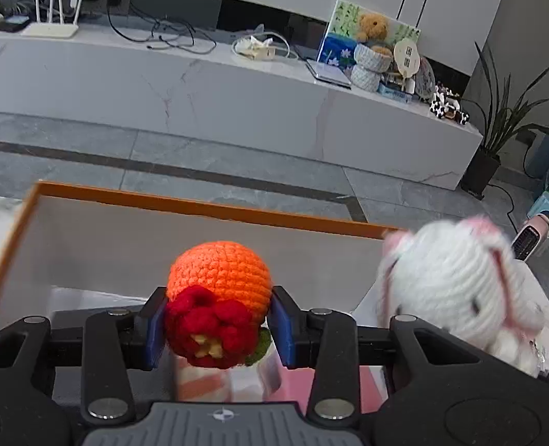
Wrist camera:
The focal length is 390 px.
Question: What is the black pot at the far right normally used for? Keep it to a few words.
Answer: holding a growing plant

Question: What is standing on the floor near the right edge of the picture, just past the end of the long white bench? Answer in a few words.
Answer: a potted plant

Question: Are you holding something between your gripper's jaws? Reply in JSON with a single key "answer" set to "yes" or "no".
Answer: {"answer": "yes"}

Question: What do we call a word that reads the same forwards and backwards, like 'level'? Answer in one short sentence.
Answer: It is called a palindrome.

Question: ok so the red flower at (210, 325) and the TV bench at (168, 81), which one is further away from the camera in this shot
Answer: the TV bench

